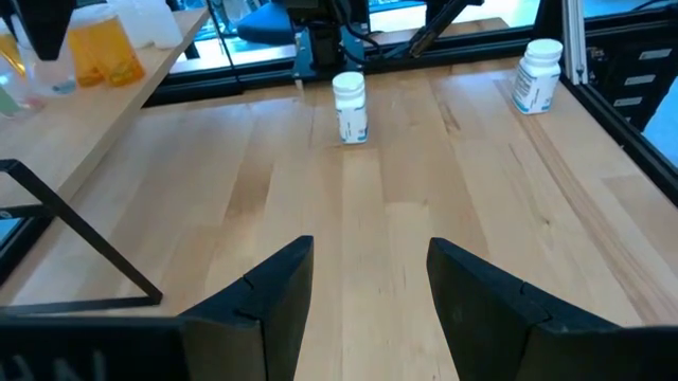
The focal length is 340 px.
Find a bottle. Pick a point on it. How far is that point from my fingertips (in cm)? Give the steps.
Where the fingertips would meet: at (373, 253), depth ~ 11.0 cm
Bottle: at (537, 74), depth ~ 42.6 cm
Ahead = object depth - fingertip depth = 42.6 - 11.0 = 31.6 cm
Right of the fingertips ~ 23.5 cm
Down from the fingertips ~ -16.8 cm
Straight-line distance = sqrt(ahead**2 + right**2 + down**2) = sqrt(31.6**2 + 23.5**2 + (-16.8)**2) = 42.8 cm
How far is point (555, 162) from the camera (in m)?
0.396
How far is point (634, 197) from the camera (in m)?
0.347
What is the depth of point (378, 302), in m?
0.306
